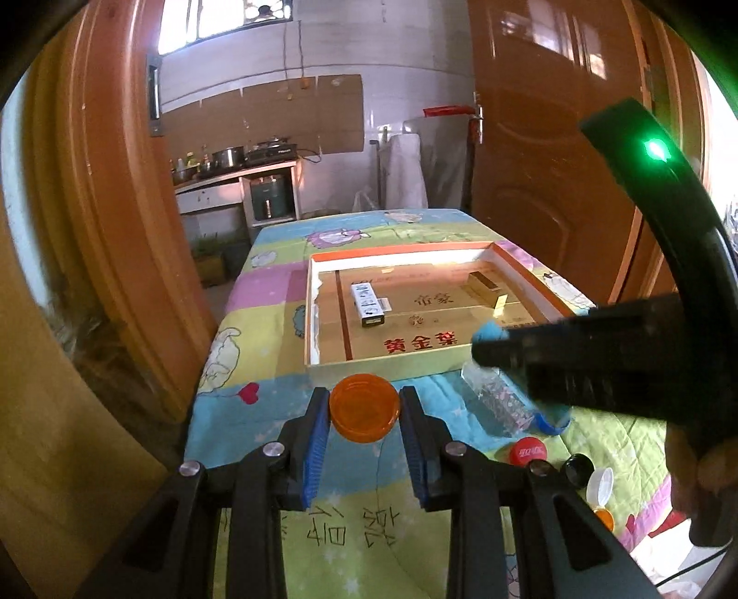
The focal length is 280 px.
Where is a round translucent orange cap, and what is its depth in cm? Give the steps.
Pixel: (365, 404)
Edge pixels: (364, 373), (364, 443)
Size in pixels = 443 - 373 = 70 px
True size: about 3.0 cm
Distance = focal length * true size / size in pixels = 280 * 3.0 / 70 = 12.0 cm
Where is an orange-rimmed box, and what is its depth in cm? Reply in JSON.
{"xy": [429, 290], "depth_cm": 35.9}
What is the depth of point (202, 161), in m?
1.641
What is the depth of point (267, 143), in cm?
140.3
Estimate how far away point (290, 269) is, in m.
0.437
